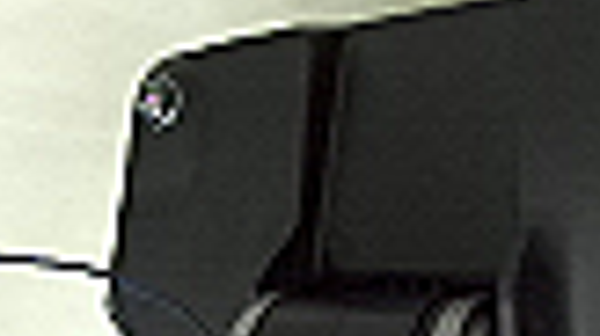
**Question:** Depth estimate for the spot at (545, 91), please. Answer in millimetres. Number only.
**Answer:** 449

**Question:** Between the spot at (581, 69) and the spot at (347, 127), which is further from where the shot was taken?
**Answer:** spot at (347, 127)

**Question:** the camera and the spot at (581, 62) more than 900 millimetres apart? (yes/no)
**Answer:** no

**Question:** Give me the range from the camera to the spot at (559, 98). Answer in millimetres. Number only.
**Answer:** 443

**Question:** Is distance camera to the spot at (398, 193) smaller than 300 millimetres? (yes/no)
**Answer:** no

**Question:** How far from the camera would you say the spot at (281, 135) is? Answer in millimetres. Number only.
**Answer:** 601

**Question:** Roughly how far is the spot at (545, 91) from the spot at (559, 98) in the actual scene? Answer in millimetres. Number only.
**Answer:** 12

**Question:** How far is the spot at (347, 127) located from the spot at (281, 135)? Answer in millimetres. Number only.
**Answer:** 60

